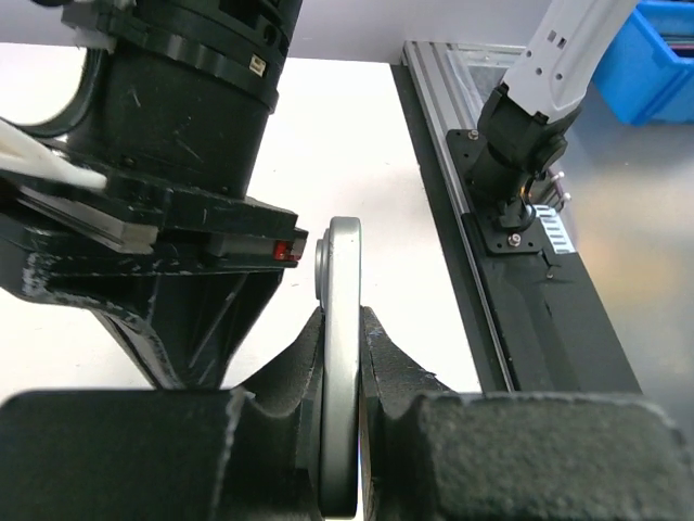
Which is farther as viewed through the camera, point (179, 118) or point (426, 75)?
point (426, 75)

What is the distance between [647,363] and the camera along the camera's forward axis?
0.442 meters

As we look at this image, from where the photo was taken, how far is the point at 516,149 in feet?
1.407

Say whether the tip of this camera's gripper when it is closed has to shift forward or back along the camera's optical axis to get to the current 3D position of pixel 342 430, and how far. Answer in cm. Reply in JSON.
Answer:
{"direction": "back", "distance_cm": 5.6}

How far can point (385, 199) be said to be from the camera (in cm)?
50.6

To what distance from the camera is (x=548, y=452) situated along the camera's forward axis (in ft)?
0.102

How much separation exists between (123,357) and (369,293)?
234 mm

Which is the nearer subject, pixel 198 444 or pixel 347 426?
pixel 198 444

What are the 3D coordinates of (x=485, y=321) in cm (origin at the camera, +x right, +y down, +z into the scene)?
(14.2, 5.7, 44.5)

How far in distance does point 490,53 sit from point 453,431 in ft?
2.582

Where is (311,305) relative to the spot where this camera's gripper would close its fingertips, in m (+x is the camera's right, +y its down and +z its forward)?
(-0.036, 0.021, 0.272)

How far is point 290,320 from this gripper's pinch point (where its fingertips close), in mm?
268

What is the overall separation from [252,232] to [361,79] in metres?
0.545

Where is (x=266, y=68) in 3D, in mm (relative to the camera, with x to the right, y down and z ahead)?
(-26, -61, 131)

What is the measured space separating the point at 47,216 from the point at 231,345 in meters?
0.106

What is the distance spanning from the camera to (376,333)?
0.116 meters

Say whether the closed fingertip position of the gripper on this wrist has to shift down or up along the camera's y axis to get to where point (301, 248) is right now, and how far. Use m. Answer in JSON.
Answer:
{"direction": "up", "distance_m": 0.025}

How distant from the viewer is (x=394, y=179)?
52.4 centimetres

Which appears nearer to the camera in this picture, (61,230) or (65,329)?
(61,230)

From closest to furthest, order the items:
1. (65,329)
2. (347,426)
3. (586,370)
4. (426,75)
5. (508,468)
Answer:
(508,468)
(347,426)
(65,329)
(586,370)
(426,75)

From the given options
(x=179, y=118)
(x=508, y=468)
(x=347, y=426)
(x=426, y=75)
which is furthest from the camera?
(x=426, y=75)

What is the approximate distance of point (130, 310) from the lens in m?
0.125

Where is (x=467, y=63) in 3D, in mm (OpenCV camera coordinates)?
(189, -325, 675)

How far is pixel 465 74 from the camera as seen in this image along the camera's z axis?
0.660m

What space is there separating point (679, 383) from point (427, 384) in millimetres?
490

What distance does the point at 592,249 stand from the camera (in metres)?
0.512

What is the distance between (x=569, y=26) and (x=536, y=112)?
0.074m
